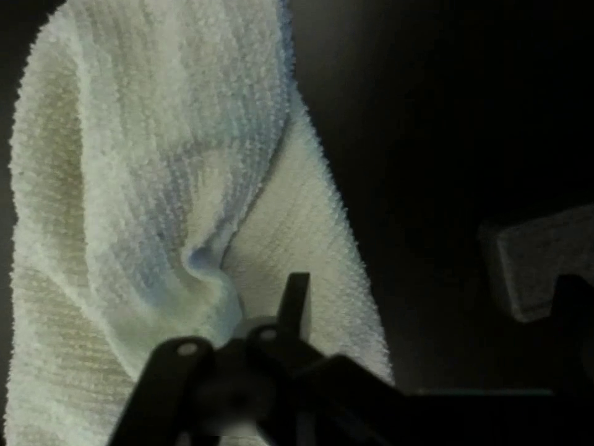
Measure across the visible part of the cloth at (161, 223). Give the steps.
Actual size ≈ 13.9 cm
Edges: (17, 223), (348, 223)
Size in the image = 348 - 17 = 331 px
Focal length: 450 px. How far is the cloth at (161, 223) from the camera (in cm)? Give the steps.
Distance = focal length * actual size / size in the image = 450 * 13.9 / 331 = 18.9 cm
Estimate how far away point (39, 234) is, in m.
0.185
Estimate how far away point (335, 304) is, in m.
0.220
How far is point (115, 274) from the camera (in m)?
0.181
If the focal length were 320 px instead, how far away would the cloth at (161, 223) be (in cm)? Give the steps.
Distance = focal length * actual size / size in the image = 320 * 13.9 / 331 = 13.4 cm
